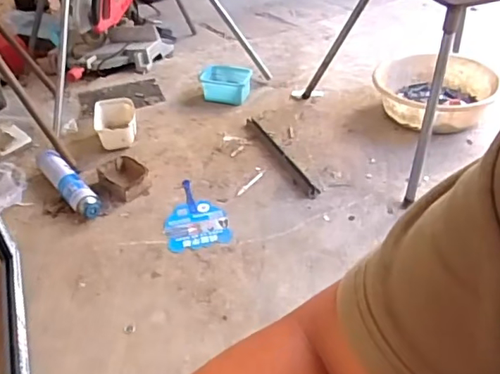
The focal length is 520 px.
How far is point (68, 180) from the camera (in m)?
1.45
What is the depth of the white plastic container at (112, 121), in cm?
169.4
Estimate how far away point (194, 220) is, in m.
1.39
